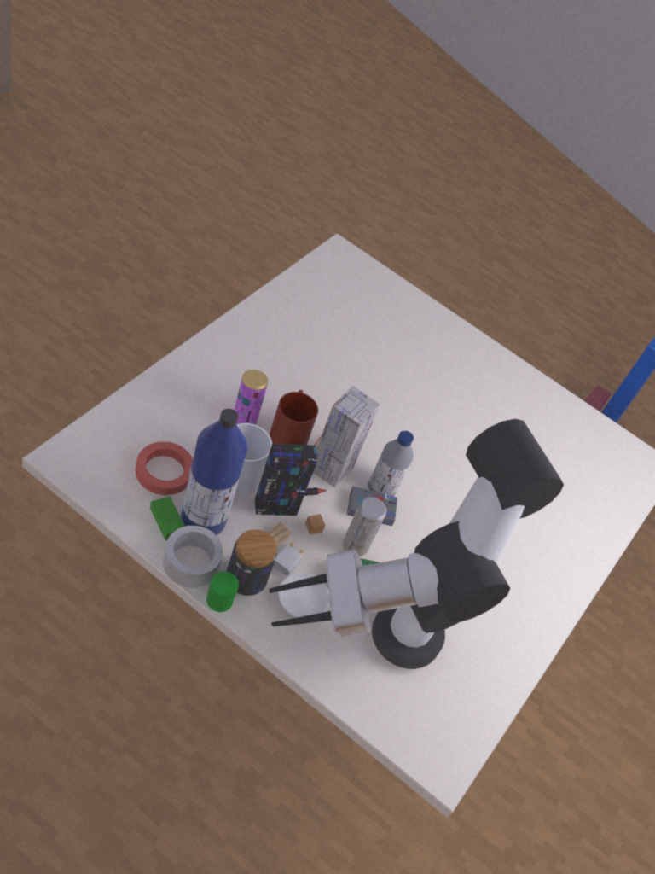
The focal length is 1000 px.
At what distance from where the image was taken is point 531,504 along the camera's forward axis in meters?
1.444

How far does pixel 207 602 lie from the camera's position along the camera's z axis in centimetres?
179.0

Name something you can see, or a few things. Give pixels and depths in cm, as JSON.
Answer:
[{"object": "can", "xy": [251, 396], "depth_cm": 198.1}]

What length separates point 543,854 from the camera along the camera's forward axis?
96.89 inches

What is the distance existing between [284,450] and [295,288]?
2.177 ft

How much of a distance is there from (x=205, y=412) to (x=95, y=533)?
822mm

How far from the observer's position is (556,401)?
2.335 meters

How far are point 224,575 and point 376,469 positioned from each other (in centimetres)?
40.4

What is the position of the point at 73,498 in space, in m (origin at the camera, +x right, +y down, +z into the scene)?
(-0.473, 0.115, 1.865)

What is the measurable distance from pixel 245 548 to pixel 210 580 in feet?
0.384

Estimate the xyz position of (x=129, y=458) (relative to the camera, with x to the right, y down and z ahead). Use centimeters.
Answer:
(-38.7, 4.2, 195.1)

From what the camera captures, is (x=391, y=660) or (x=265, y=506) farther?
(x=265, y=506)

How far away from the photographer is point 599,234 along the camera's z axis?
4167 mm

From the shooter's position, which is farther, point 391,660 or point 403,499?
point 403,499

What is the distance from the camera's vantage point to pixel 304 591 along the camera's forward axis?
1852 millimetres

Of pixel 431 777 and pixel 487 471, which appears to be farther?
pixel 431 777

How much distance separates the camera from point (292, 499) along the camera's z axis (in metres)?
1.912

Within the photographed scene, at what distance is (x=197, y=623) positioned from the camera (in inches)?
103.55
